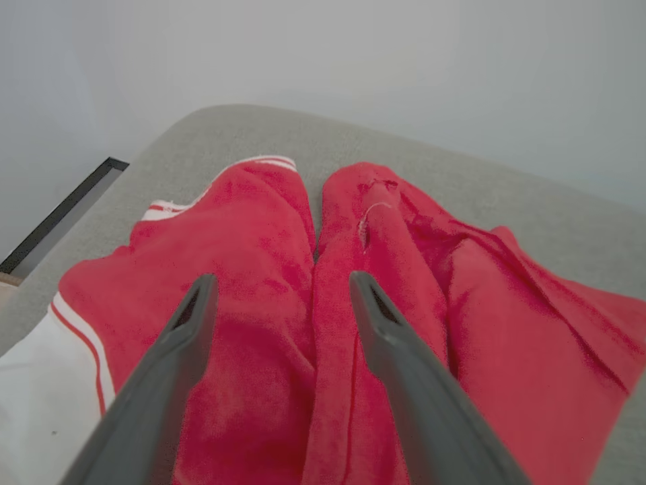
- how far away is the point at x=153, y=46 from the camera in this shot
- 40.2 centimeters.
- From this vantage point, how far off is the point at x=554, y=98?
- 35.1 centimeters.
- How much distance separates the camera from the point at x=445, y=134?
- 40.8 centimeters.
- Now determine: the point at x=77, y=113 or the point at x=628, y=182, which is farther from the camera?
- The point at x=77, y=113.
